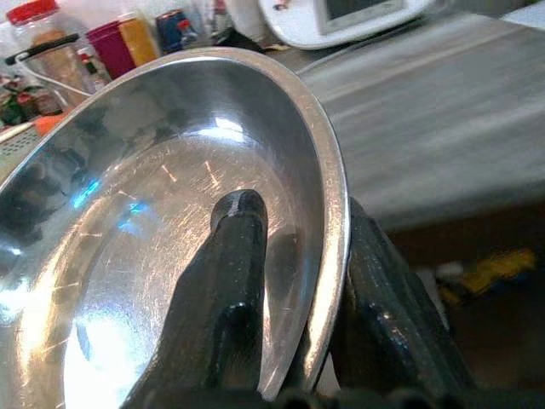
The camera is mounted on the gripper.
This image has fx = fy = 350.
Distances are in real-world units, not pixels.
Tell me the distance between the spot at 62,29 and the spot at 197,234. 0.842 m.
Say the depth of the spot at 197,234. 0.135 m.
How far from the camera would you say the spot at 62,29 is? 0.746 m.
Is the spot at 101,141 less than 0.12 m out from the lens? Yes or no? No.
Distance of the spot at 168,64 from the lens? 0.138 m.
